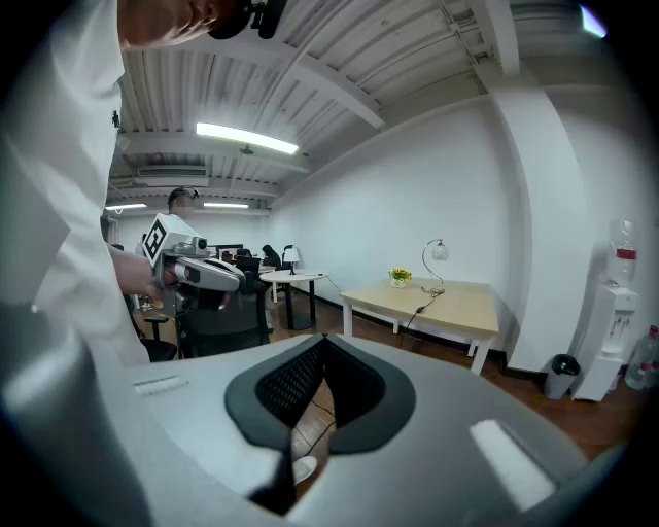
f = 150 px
Who is nearer to the camera, pixel (x=330, y=197) or the lamp at (x=437, y=250)? Answer: lamp at (x=437, y=250)
Which object, pixel (x=193, y=295) or pixel (x=375, y=171), has more distance to the camera? Answer: pixel (x=375, y=171)
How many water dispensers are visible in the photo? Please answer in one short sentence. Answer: There is one water dispenser visible.
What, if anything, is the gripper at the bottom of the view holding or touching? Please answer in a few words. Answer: Nothing at all
How far is the table at (x=457, y=305) from where the picture was taken (feet)? Answer: 2.4
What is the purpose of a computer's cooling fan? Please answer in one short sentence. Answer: It moves air to carry heat away from the computer's components.
So how far away from us is pixel (x=301, y=117) in this picture (feet)? Answer: 6.0
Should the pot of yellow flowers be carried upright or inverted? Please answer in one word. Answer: Upright
